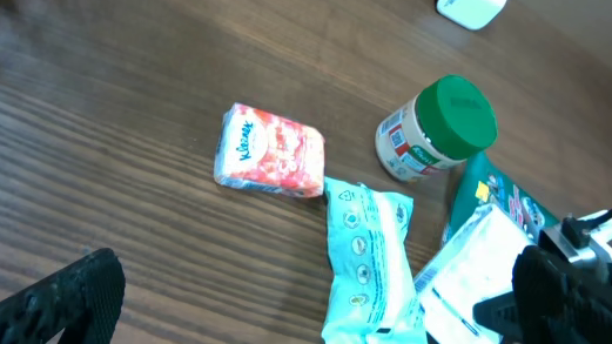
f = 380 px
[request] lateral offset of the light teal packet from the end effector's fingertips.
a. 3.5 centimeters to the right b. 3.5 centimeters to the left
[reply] a
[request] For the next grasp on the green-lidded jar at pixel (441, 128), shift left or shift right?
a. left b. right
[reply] b
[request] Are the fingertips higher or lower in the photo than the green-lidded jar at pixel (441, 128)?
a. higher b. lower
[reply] b
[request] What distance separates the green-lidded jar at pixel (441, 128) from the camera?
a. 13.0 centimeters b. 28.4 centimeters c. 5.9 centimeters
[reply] b
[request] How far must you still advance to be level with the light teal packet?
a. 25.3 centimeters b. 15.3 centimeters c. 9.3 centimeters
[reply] c
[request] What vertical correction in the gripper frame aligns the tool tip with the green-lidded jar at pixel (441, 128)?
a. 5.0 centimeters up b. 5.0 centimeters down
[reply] b
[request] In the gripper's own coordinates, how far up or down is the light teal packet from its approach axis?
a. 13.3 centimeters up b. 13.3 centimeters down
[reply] b
